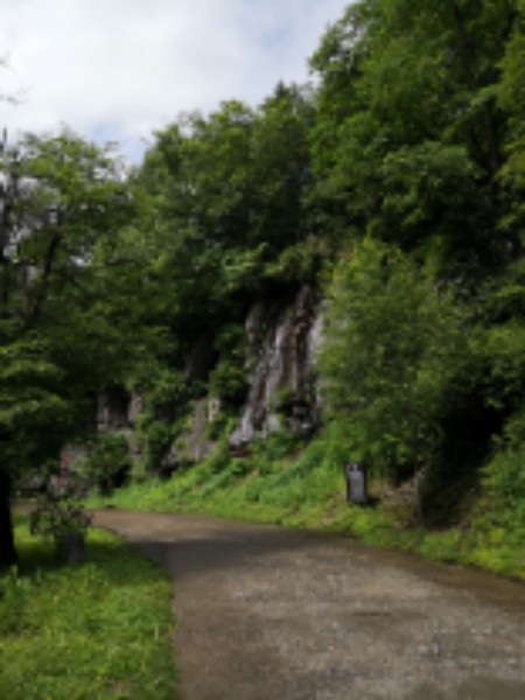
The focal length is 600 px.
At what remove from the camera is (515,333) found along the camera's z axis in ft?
42.2

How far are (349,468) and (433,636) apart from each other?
30.4 feet

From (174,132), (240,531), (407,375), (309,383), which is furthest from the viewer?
(174,132)

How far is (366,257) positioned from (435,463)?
515cm

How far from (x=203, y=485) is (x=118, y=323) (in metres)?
12.2

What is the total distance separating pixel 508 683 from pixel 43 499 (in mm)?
9503

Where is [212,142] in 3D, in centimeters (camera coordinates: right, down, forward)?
(-267, -1117, 3222)

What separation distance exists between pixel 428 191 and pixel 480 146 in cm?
360

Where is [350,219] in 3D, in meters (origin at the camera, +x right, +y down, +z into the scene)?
(3.98, -5.88, 27.02)

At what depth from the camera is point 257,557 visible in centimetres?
1155

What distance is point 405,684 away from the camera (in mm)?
5199

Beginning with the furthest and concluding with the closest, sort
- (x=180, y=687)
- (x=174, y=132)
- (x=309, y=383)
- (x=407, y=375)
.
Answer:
(x=174, y=132) > (x=309, y=383) > (x=407, y=375) > (x=180, y=687)

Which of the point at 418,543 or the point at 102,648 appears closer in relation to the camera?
the point at 102,648

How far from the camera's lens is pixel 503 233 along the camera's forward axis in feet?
58.5

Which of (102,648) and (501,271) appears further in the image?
(501,271)

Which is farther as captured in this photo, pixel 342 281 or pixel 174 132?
pixel 174 132

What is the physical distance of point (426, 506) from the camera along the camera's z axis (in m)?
13.3

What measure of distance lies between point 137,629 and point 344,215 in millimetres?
23539

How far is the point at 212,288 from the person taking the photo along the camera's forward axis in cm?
2950

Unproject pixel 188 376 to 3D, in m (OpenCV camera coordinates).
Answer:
(-3.88, 1.38, 31.33)

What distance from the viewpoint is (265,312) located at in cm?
2830

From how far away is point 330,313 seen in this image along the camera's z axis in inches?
574

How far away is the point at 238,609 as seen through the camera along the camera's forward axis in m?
7.82
